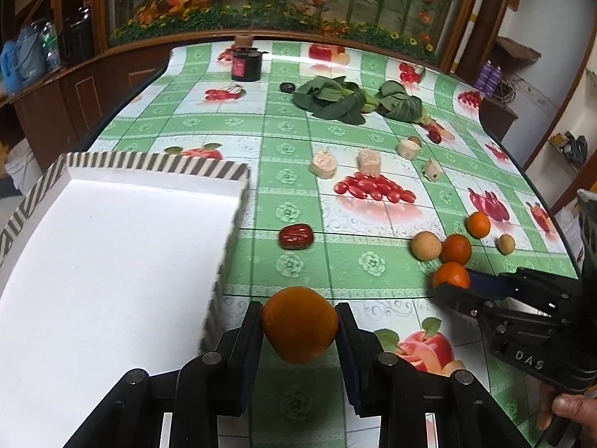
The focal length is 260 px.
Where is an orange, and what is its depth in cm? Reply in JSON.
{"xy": [299, 322], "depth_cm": 9.8}
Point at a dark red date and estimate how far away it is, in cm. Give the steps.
Pixel: (295, 237)
Endpoints: (278, 239), (313, 235)
Span in pixels = sqrt((313 - 278)**2 + (239 - 235)**2) = 35 px
True span ~ 2.7 cm
Distance from the camera = focal length * true span / span in pixels = 260 * 2.7 / 35 = 20.1 cm
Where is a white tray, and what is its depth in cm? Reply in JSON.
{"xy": [103, 276], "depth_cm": 15.8}
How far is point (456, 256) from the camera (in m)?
0.20
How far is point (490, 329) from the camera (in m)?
0.12
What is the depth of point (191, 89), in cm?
36.3
